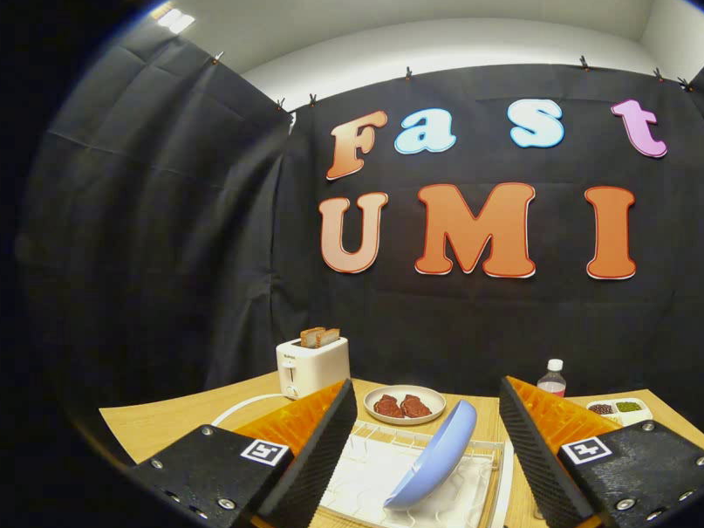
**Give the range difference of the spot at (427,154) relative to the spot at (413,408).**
Just about 29.9 centimeters.

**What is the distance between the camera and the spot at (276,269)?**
That's 114.3 centimeters.

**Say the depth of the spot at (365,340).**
The camera is 91.8 centimeters from the spot at (365,340).

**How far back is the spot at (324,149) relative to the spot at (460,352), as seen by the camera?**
By about 37.9 centimeters.

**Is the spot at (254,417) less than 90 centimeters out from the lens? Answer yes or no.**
yes

